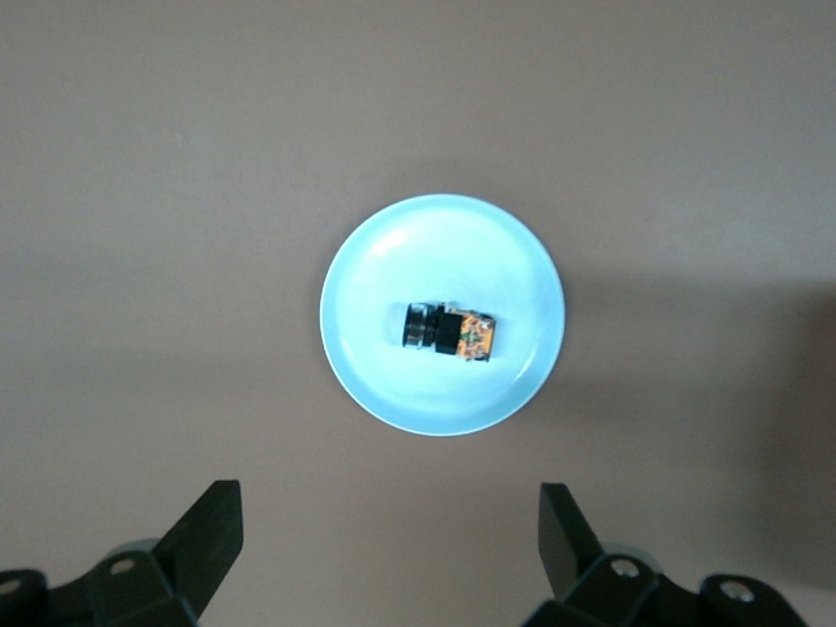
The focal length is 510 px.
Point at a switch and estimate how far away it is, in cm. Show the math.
Position in the image: (452, 332)
Endpoints: (405, 322), (491, 339)
Apparent span = sqrt((491 - 405)^2 + (339 - 322)^2) = 88 px
True span: about 6.5 cm
Depth = focal length * true span / apparent span = 510 * 6.5 / 88 = 37.7 cm
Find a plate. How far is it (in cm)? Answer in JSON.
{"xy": [391, 273], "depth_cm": 39.3}
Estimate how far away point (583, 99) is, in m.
0.38
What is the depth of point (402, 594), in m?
0.44
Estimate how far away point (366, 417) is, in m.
0.42
